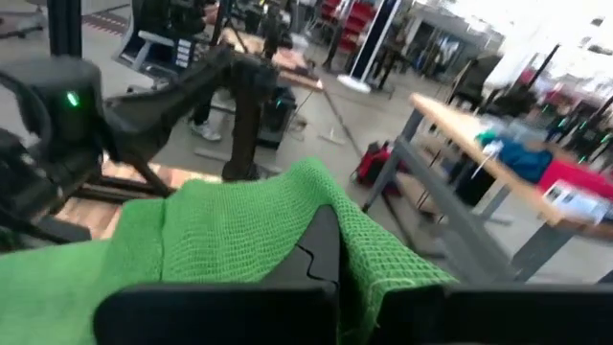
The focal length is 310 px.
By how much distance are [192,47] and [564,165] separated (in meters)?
2.074

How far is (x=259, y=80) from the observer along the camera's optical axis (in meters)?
0.525

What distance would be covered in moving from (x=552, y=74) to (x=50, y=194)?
15.235ft

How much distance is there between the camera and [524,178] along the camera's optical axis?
1.216m

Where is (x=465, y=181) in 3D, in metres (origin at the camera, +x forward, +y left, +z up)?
(2.040, -1.058, -0.070)

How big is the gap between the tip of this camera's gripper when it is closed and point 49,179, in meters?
0.303

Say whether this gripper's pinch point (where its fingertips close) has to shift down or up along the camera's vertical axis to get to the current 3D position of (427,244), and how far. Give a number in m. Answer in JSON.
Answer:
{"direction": "down", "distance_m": 0.532}

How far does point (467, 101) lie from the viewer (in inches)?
154.23

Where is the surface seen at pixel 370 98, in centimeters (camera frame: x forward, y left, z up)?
(551.7, -115.8, 129.7)

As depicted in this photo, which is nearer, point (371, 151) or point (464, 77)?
point (371, 151)

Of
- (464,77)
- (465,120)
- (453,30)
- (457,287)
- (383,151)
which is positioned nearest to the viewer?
(457,287)

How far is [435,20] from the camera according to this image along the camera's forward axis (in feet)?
17.020

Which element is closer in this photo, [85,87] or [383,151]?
[85,87]

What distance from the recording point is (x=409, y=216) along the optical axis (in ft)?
8.308

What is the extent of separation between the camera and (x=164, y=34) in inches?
80.89

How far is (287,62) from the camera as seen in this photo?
2.251 meters

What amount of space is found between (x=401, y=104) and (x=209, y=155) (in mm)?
4243

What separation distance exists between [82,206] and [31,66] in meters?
0.482

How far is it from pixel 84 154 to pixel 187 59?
6.432 feet

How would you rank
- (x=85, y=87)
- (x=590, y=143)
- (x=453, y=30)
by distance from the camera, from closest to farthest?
1. (x=85, y=87)
2. (x=590, y=143)
3. (x=453, y=30)

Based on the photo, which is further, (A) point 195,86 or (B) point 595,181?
(B) point 595,181

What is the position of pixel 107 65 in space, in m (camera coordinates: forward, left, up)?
(3.097, 1.994, 1.064)

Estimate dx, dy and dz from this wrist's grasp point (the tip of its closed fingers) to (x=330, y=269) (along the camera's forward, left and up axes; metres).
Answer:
(-0.045, 0.005, -0.002)

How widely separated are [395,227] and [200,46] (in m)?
1.916

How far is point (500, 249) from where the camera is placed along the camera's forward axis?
1272mm

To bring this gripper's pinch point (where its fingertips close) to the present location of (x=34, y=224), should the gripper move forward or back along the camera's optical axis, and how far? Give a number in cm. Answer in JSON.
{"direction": "forward", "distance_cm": 16.2}

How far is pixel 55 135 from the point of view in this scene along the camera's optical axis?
290 mm
